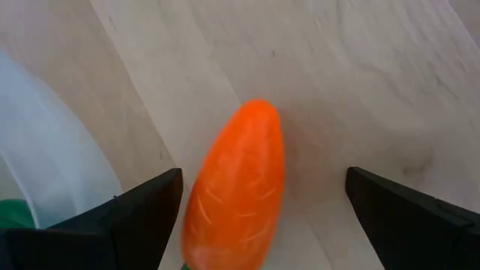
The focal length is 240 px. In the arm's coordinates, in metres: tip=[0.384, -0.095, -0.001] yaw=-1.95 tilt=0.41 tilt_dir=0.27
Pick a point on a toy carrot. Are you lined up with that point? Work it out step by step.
Toy carrot: pixel (235, 196)
Going straight down, the gripper lands at: (264, 177)
Error right in the picture ≈ -0.007 m
Error up in the picture ≈ -0.003 m
Picture right, in the arm's axes = (cos(yaw), sin(yaw)) = (cos(-1.95), sin(-1.95)) = (-0.370, -0.929)
Picture up, in the arm's axes = (-sin(yaw), cos(yaw)) = (0.929, -0.370)
Move = error right × picture right + error up × picture up = -0.007 × (-0.370, -0.929) + (-0.003) × (0.929, -0.370) = (0.000, 0.008) m
Target = tip + move = (0.384, -0.095) + (0.000, 0.008) = (0.384, -0.087) m
Length of the move = √(0.000² + 0.008²) = 0.008 m
Lined up (within 0.02 m)? 0.008 < 0.02, so yes
